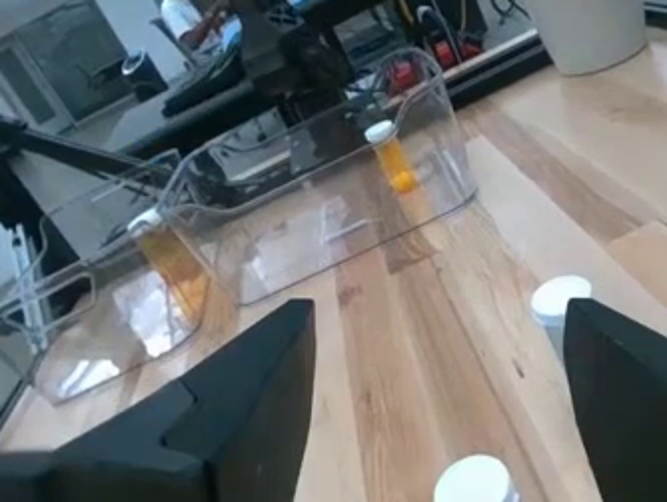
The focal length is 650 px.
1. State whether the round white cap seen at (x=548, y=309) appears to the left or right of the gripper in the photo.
right
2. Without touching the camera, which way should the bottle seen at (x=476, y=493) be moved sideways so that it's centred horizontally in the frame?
left
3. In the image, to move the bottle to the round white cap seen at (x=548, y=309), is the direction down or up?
up
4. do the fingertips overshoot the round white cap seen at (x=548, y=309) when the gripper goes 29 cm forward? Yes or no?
yes
